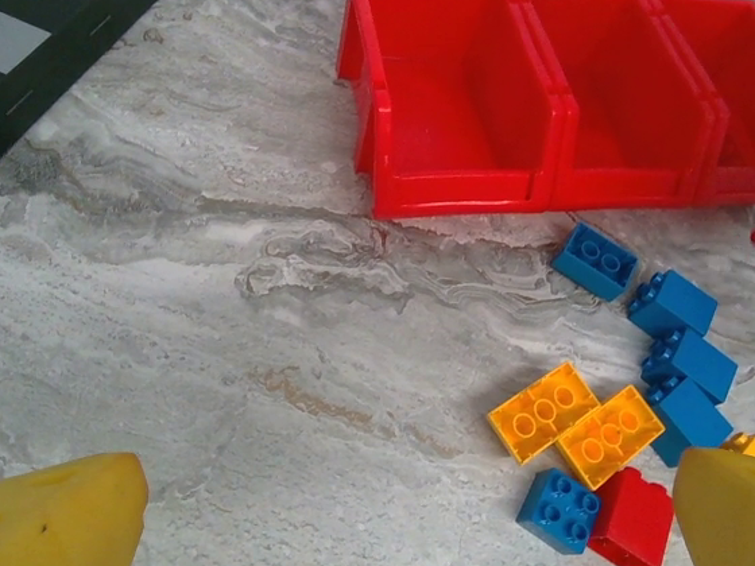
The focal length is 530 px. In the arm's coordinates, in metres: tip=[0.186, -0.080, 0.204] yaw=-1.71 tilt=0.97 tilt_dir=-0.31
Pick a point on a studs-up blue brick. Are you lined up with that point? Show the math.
Studs-up blue brick: at (560, 510)
Spot straight below the gripper: (315, 540)
Offset right in the image ≈ 0.121 m
Offset up in the image ≈ 0.014 m
Image right, in the arm's axes = (cos(yaw), sin(yaw)) = (cos(-1.71), sin(-1.71)) = (-0.139, -0.990)
Image up, in the arm's axes = (-sin(yaw), cos(yaw)) = (0.990, -0.139)
Move = offset right * image right + offset up * image up = 0.121 * (-0.139, -0.990) + 0.014 * (0.990, -0.139) = (-0.003, -0.122) m
Goal = tip + move = (0.186, -0.080) + (-0.003, -0.122) = (0.183, -0.202) m
Distance to move = sqrt((-0.003)^2 + (-0.122)^2) = 0.122 m
Lined up (within 0.02 m)? 0.122 >= 0.02, so no
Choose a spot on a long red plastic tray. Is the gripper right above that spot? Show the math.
Long red plastic tray: at (518, 92)
Spot straight below the gripper: (315, 540)
Offset right in the image ≈ 0.110 m
Offset up in the image ≈ 0.273 m
Image right, in the arm's axes = (cos(yaw), sin(yaw)) = (cos(-1.71), sin(-1.71)) = (-0.139, -0.990)
Image up, in the arm's axes = (-sin(yaw), cos(yaw)) = (0.990, -0.139)
Move = offset right * image right + offset up * image up = 0.110 * (-0.139, -0.990) + 0.273 * (0.990, -0.139) = (0.255, -0.147) m
Goal = tip + move = (0.186, -0.080) + (0.255, -0.147) = (0.441, -0.227) m
Distance to move = sqrt(0.255^2 + (-0.147)^2) = 0.294 m
Lined up (within 0.02 m)? 0.294 >= 0.02, so no
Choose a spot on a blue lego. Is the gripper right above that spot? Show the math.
Blue lego: at (670, 302)
Spot straight below the gripper: (315, 540)
Offset right in the image ≈ 0.214 m
Offset up in the image ≈ 0.139 m
Image right, in the arm's axes = (cos(yaw), sin(yaw)) = (cos(-1.71), sin(-1.71)) = (-0.139, -0.990)
Image up, in the arm's axes = (-sin(yaw), cos(yaw)) = (0.990, -0.139)
Move = offset right * image right + offset up * image up = 0.214 * (-0.139, -0.990) + 0.139 * (0.990, -0.139) = (0.108, -0.231) m
Goal = tip + move = (0.186, -0.080) + (0.108, -0.231) = (0.294, -0.311) m
Distance to move = sqrt(0.108^2 + (-0.231)^2) = 0.255 m
Lined up (within 0.02 m)? 0.255 >= 0.02, so no
